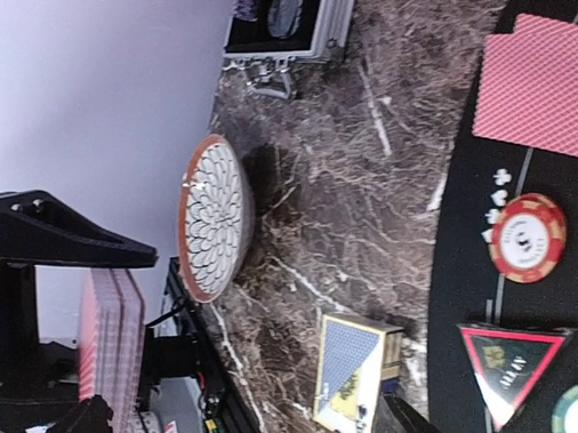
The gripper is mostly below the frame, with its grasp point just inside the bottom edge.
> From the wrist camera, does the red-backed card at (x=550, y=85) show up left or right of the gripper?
The red-backed card at (x=550, y=85)? right.
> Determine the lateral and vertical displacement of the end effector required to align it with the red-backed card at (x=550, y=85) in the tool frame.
The gripper should go 15.9 cm right and 8.7 cm up.
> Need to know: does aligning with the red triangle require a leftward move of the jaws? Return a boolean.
false
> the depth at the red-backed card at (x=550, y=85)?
I'd say 15.0 cm.
